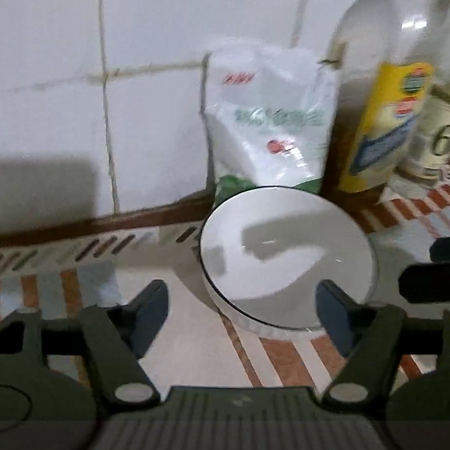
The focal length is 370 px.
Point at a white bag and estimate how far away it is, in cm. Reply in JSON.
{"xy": [268, 99], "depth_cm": 28.3}
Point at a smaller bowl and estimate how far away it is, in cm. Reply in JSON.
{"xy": [268, 242], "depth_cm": 28.4}
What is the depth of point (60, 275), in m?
0.26
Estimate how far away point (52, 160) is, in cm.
26.0
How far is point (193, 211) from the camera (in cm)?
33.7
